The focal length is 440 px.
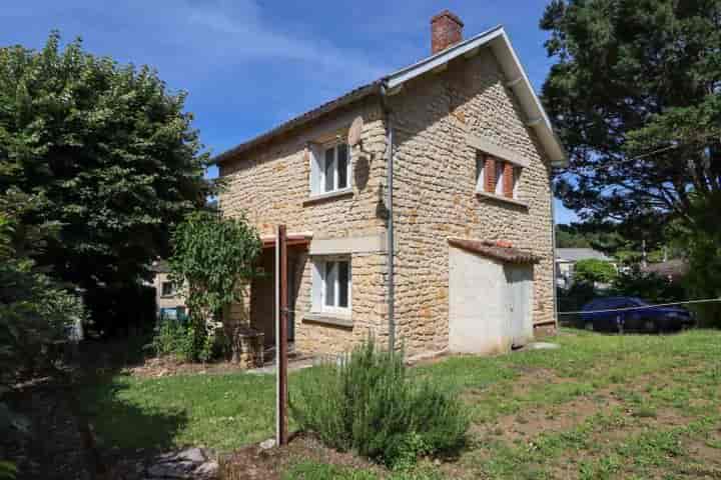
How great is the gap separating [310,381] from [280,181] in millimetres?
6736

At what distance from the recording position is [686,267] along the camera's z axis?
14.3m

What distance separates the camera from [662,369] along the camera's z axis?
716 centimetres

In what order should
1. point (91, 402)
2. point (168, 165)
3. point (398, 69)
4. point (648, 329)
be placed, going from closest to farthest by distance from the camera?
point (91, 402)
point (398, 69)
point (168, 165)
point (648, 329)

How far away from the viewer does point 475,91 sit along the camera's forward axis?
11.4 m

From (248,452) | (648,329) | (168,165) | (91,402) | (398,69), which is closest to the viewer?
(248,452)

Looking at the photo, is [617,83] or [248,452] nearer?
[248,452]

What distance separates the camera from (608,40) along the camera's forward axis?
17344mm

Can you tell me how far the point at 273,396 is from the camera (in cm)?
653

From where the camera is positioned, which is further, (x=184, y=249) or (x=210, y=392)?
(x=184, y=249)

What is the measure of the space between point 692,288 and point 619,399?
10.3 m

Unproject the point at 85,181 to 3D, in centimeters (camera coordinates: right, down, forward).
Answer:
(-580, -124, 921)

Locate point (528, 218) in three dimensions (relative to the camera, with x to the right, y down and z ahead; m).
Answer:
(5.04, -0.65, 13.12)

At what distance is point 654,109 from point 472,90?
12.3 meters

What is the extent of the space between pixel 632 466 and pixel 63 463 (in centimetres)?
555

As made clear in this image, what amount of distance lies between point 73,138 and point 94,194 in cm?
120

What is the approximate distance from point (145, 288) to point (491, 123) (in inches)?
473

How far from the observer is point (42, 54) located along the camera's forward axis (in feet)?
30.1

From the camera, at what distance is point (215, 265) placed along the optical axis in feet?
29.6

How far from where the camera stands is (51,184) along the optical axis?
8.77 metres

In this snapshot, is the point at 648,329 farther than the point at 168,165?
Yes

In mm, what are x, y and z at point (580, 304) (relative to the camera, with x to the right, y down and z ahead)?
(11592, 3406, 23016)

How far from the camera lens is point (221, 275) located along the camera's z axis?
9.04 metres
